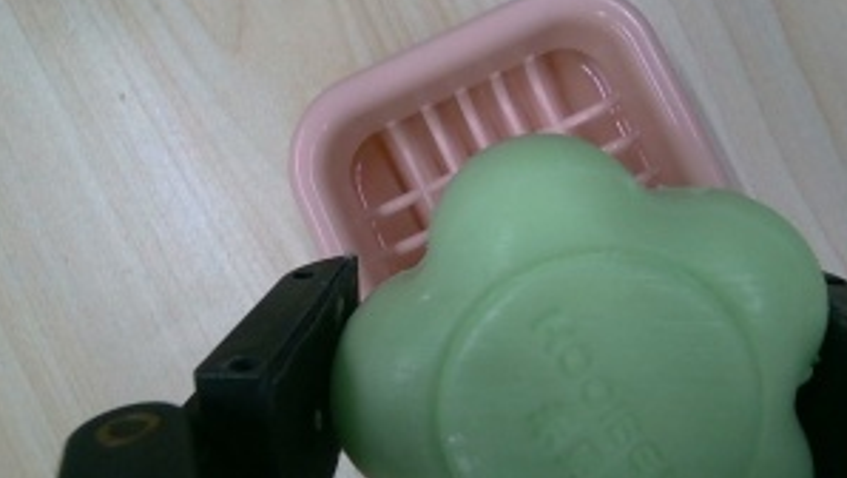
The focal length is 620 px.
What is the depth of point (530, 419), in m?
0.061
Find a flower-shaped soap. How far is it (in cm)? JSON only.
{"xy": [575, 365], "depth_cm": 6.0}
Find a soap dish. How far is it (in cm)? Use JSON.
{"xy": [549, 66], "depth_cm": 14.7}
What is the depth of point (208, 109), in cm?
16.5
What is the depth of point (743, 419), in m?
0.061
